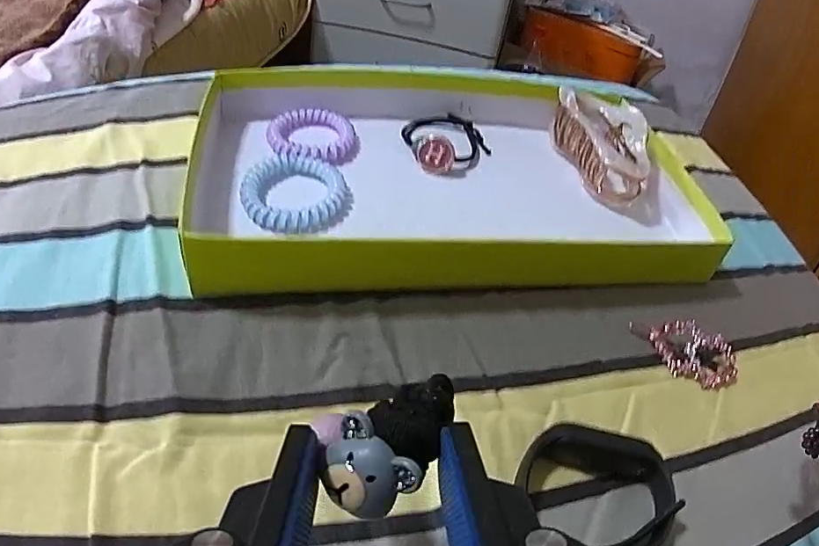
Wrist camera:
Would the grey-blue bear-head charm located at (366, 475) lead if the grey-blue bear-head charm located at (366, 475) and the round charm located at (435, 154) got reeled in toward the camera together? yes
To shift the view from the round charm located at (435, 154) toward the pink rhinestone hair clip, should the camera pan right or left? right
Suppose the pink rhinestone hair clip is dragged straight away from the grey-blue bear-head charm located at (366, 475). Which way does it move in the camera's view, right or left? right
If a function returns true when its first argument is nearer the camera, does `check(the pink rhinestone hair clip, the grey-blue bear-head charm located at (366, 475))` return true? no
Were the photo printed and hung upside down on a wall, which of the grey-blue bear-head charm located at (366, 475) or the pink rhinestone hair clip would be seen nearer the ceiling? the grey-blue bear-head charm
